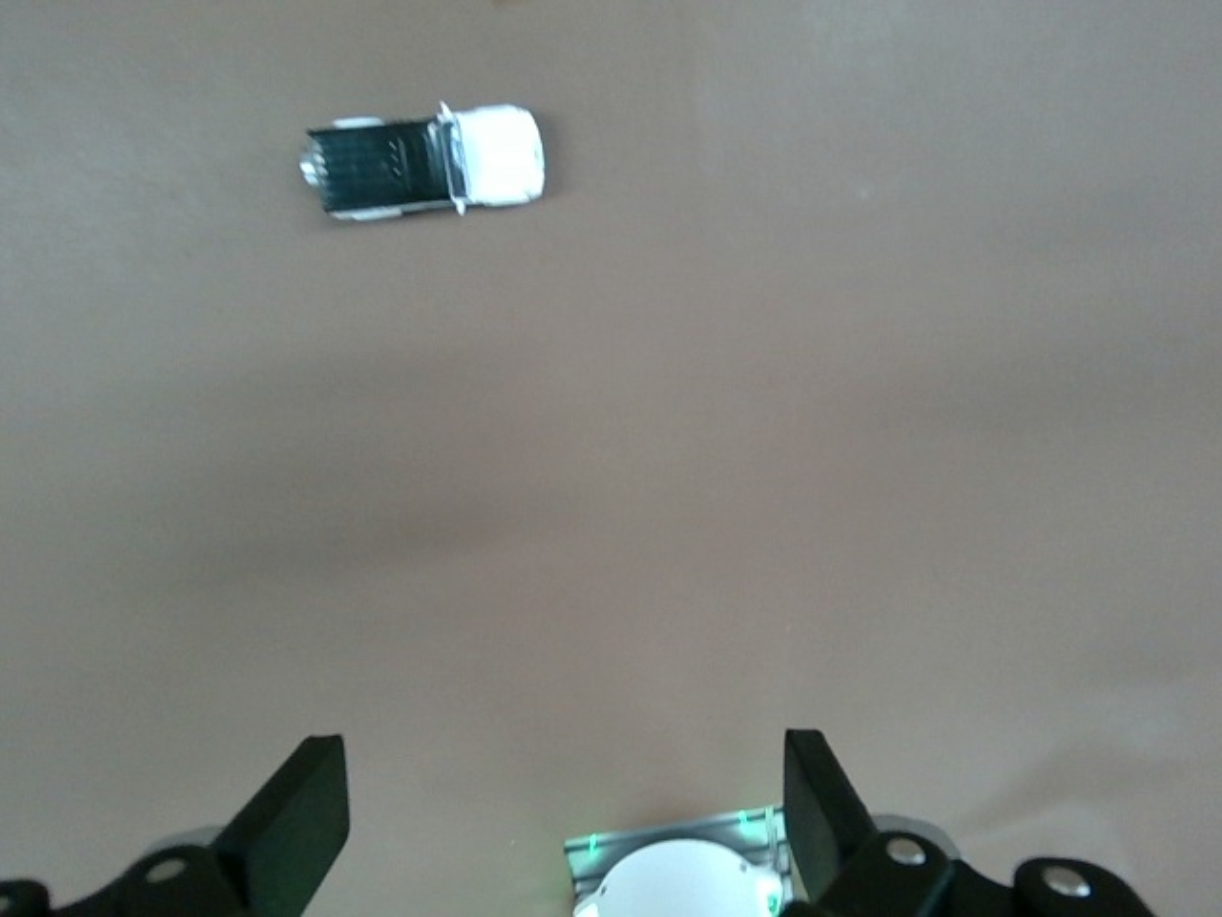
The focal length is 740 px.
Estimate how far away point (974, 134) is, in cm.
45.1
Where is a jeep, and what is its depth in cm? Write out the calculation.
Location: (422, 163)
Edges: (300, 169), (542, 153)
Size in the image = √((542 − 300)² + (169 − 153)²) = 243 px
True size ≈ 13.5 cm
Distance = focal length × true size ÷ size in the image = 740 × 13.5 ÷ 243 = 41.1 cm
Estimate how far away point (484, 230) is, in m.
0.46
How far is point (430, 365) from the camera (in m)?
0.49
